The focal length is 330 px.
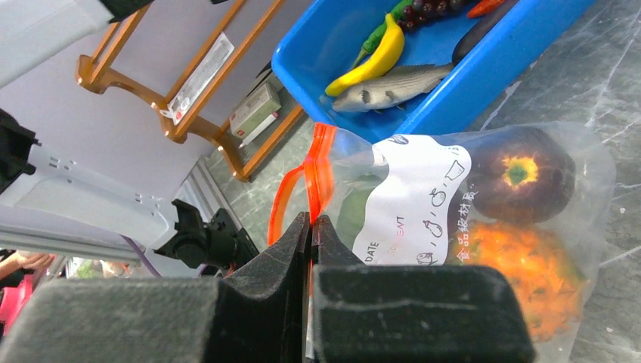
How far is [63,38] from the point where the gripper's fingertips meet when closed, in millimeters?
287

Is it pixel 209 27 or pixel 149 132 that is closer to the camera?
pixel 209 27

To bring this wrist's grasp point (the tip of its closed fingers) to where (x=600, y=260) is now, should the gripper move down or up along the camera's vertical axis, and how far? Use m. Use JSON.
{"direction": "down", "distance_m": 0.055}

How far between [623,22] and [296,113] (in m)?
0.461

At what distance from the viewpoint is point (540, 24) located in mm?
333

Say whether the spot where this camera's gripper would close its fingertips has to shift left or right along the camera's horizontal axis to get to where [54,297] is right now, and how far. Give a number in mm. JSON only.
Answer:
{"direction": "left", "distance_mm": 23}

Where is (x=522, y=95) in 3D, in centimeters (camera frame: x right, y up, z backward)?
(23.7, 10.2, -39.3)

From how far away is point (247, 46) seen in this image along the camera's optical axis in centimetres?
52.6

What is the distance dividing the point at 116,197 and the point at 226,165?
32.1cm

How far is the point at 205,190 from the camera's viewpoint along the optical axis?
0.744 m

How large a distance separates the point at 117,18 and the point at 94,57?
345mm

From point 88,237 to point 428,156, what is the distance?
83.2 cm

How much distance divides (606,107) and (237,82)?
613 mm

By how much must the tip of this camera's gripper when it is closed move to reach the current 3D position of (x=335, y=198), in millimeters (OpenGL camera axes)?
(10, 11, 5)

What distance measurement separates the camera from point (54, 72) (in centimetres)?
56.8

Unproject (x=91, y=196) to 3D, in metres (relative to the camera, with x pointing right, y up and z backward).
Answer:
(-0.284, -0.020, -0.393)

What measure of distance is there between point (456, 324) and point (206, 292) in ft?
0.083

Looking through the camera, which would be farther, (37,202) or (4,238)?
(4,238)

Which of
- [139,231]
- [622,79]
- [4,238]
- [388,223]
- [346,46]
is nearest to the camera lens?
[388,223]

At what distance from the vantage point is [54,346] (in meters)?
0.031

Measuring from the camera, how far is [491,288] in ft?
0.112

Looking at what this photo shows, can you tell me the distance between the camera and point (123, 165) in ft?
2.359

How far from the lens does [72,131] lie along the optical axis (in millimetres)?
630

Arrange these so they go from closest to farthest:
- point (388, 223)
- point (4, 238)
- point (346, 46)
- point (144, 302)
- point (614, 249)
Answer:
point (144, 302)
point (388, 223)
point (614, 249)
point (346, 46)
point (4, 238)

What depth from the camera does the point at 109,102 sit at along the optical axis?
2.095ft

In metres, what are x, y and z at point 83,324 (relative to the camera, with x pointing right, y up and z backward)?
(-0.024, -0.014, -0.032)
